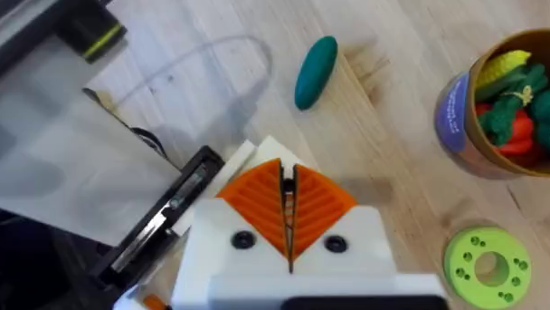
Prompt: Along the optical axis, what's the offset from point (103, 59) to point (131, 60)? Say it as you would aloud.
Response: twenty-nine centimetres

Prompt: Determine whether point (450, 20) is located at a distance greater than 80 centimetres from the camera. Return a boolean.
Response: false

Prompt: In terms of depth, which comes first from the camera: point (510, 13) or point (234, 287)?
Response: point (234, 287)

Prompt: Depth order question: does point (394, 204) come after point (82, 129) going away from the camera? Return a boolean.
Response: true

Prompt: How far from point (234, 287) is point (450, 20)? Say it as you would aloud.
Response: forty-two centimetres

